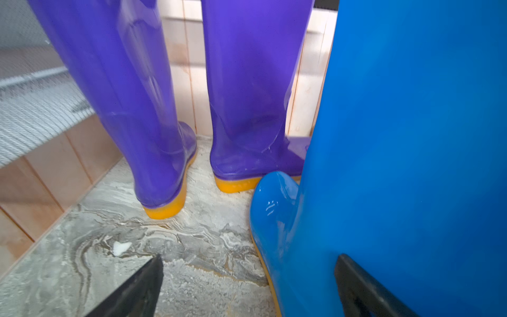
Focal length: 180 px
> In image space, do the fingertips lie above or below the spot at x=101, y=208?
below
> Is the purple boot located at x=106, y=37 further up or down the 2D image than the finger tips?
up
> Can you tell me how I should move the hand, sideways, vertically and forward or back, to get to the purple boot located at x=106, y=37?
10 centimeters left, 11 centimeters up, 9 centimeters forward
